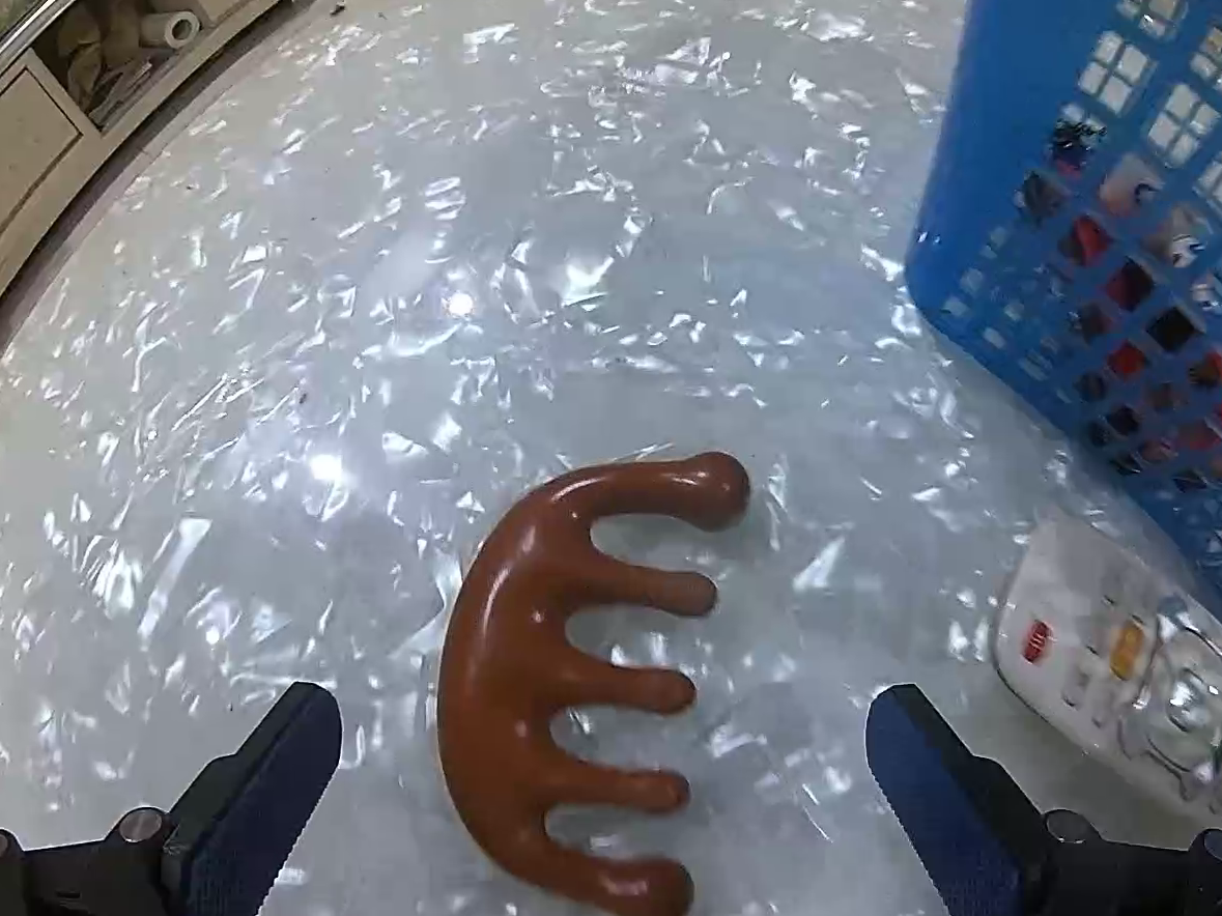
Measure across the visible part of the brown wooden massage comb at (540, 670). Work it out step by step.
Real size: about 5.4 cm
Opposite edges: (442, 656), (695, 693)
Apparent size = sqrt((695 - 442)^2 + (693 - 656)^2) = 256 px
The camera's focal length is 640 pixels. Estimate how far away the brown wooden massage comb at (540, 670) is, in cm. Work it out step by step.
Distance = focal length * real size / apparent size = 640 * 5.4 / 256 = 13.5 cm
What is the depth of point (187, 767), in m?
0.13
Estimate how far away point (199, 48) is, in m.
0.86
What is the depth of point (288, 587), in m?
0.15
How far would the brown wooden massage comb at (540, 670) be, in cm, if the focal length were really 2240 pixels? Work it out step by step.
Distance = focal length * real size / apparent size = 2240 * 5.4 / 256 = 47.2 cm
